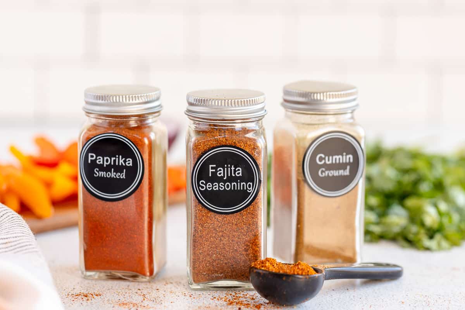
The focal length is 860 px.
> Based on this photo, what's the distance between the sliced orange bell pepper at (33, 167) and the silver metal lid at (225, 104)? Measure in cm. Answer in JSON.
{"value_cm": 19.9}
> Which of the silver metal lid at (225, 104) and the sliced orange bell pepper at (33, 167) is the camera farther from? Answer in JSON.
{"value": "sliced orange bell pepper"}
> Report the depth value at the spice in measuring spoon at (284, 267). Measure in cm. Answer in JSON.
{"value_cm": 44.8}
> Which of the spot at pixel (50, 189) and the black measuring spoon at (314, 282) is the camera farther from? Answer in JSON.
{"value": "spot at pixel (50, 189)"}
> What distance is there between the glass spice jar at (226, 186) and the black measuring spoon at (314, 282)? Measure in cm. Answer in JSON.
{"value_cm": 6.9}
